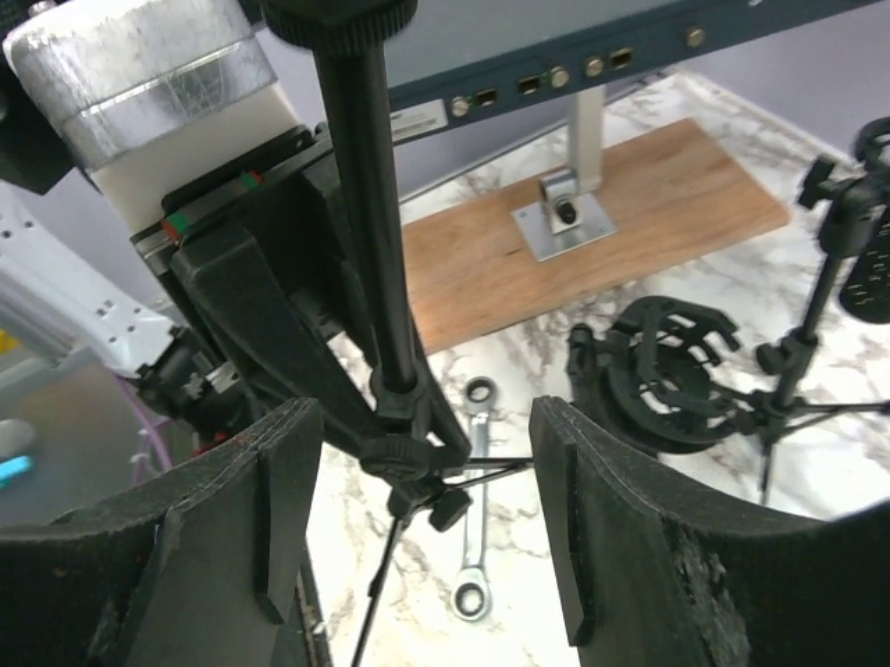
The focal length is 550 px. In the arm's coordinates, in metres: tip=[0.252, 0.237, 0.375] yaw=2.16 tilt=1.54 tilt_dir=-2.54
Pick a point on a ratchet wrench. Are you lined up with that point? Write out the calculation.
Ratchet wrench: at (470, 596)
Spot straight below the gripper: (561, 640)
Error right in the picture: about -0.070 m
Error up in the picture: about 0.035 m
Picture right, in the arm's axes = (cos(yaw), sin(yaw)) = (cos(2.16), sin(2.16)) = (-0.556, 0.831)
Picture up, in the arm's axes = (-sin(yaw), cos(yaw)) = (-0.831, -0.556)
Move = error right * picture right + error up * picture up = -0.070 * (-0.556, 0.831) + 0.035 * (-0.831, -0.556) = (0.010, -0.078) m
Target = tip + move = (0.252, 0.237) + (0.010, -0.078) = (0.262, 0.159) m
Length of the move = sqrt(0.010^2 + (-0.078)^2) = 0.079 m
Lined up (within 0.02 m)? 0.079 >= 0.02, so no
